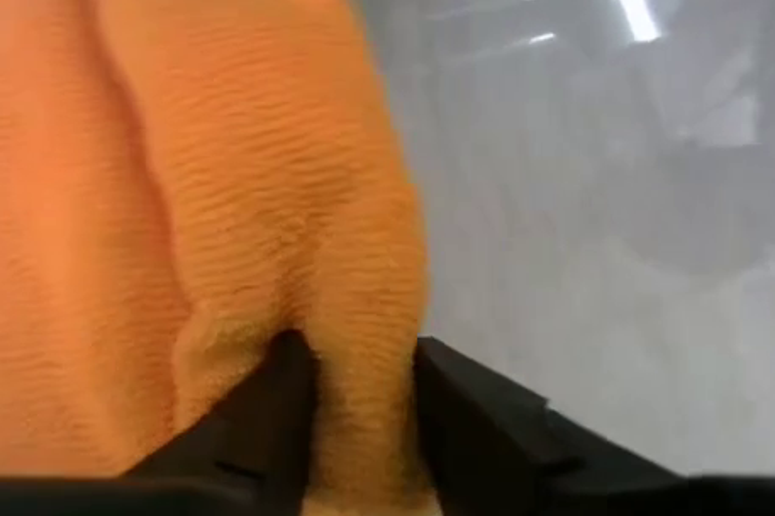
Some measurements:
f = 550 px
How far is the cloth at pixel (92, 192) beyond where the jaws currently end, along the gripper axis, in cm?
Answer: 1
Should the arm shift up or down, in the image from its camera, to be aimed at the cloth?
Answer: up
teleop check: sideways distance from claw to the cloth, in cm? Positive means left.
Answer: 5
